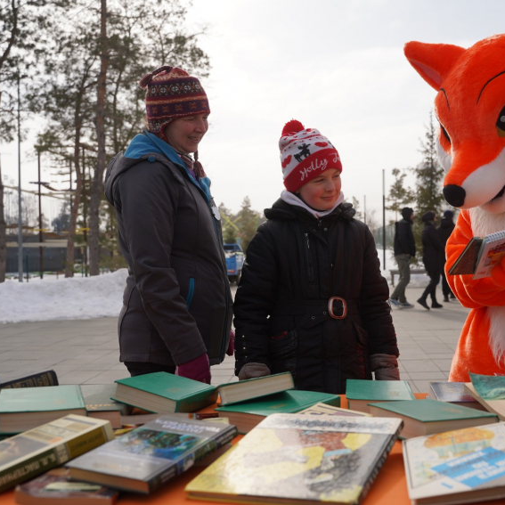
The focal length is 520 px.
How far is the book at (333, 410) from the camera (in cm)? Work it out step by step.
Edges: (296, 413), (370, 415)
Real span ≈ 18.1 cm
Span in the image = √((370 - 296)² + (415 - 413)²) = 74 px
Distance = focal length × real span / span in the image = 520 × 18.1 / 74 = 127.2 cm
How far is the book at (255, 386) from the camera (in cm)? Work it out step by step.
Edges: (218, 395), (293, 380)
Real span ≈ 20.6 cm
Span in the image = √((293 - 218)² + (395 - 380)²) = 76 px
Distance = focal length × real span / span in the image = 520 × 20.6 / 76 = 140.9 cm
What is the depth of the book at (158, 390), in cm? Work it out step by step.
Edges: (116, 386), (216, 399)
Real span ≈ 27.2 cm
Span in the image = √((216 - 116)² + (399 - 386)²) = 101 px
Distance = focal length × real span / span in the image = 520 × 27.2 / 101 = 140.0 cm
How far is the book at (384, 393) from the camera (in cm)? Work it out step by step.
Edges: (345, 396), (415, 397)
Real span ≈ 19.3 cm
Span in the image = √((415 - 345)² + (397 - 396)²) = 70 px
Distance = focal length × real span / span in the image = 520 × 19.3 / 70 = 143.4 cm
